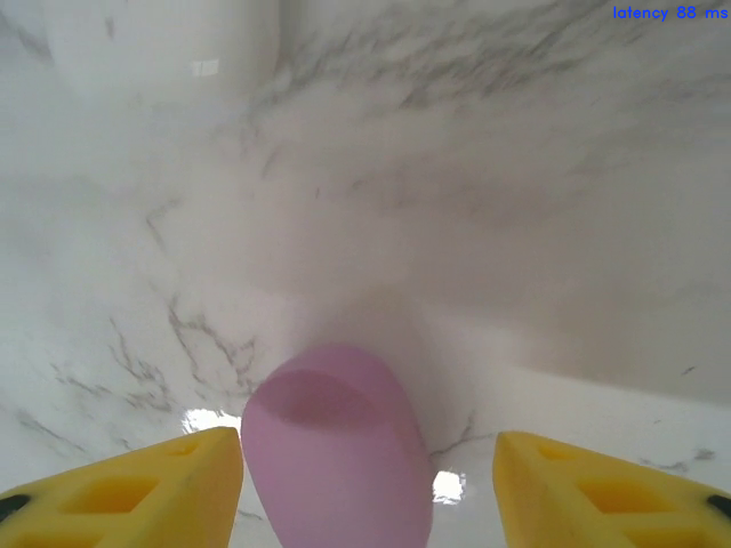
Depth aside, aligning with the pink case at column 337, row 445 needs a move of 0.8 cm to the left and 0.4 cm down.
